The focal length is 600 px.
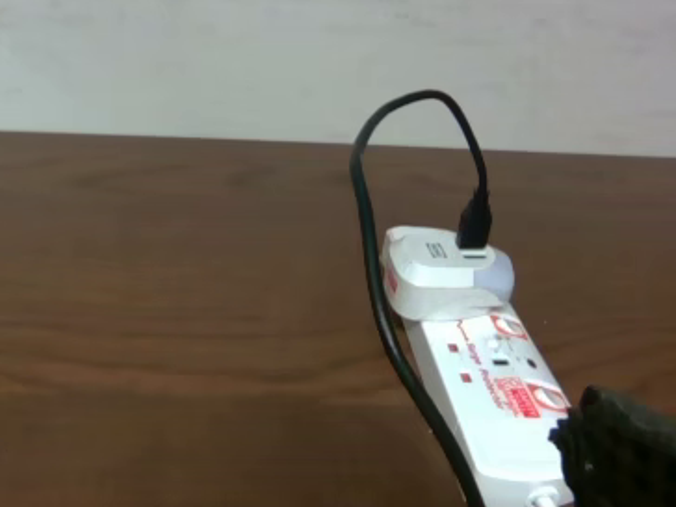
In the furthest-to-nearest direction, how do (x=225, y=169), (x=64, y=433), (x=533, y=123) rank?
(x=533, y=123) → (x=225, y=169) → (x=64, y=433)

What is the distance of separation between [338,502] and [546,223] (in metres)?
0.319

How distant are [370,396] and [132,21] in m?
0.409

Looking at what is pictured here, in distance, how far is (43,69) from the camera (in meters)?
0.540

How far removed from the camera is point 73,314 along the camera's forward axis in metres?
0.354

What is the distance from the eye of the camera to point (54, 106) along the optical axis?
0.562 meters

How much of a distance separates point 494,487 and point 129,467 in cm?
16.4

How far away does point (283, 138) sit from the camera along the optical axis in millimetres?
615

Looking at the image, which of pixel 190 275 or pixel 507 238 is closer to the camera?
pixel 190 275

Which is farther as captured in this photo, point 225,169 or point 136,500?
point 225,169

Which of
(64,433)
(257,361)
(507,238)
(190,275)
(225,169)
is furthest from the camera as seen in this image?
(225,169)

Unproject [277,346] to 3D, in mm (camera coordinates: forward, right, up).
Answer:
(352, -36, -54)

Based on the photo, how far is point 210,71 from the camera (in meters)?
0.566

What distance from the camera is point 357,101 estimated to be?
1.982ft

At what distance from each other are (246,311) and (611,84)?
464 mm

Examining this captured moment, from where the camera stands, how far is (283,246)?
0.443 metres

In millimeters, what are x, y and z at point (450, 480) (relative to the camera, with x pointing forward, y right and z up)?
(290, 50, -104)

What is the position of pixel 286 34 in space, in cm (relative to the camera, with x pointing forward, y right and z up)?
(55.8, -4.9, 20.6)

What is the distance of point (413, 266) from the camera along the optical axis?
0.347 m

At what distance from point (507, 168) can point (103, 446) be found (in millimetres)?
454

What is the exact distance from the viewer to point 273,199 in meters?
0.499

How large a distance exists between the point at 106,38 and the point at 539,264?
16.66 inches

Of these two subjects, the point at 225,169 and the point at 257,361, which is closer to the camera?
the point at 257,361
